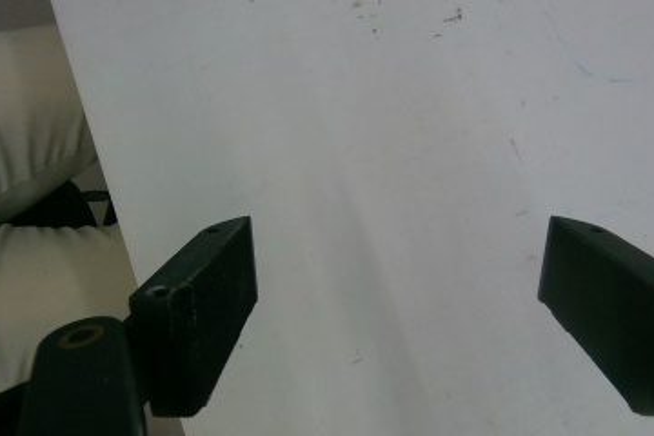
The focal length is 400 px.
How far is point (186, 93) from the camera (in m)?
0.24
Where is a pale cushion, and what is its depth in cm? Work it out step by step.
Position in the image: (35, 140)
Edges: (37, 28), (37, 200)
Span in the image = 200 − 28 = 172 px
Real span ≈ 18.2 cm
Distance from the camera = focal length × real span / span in the image = 400 × 18.2 / 172 = 42.3 cm
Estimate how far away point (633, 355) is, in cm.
7.2
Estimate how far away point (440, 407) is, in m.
0.21
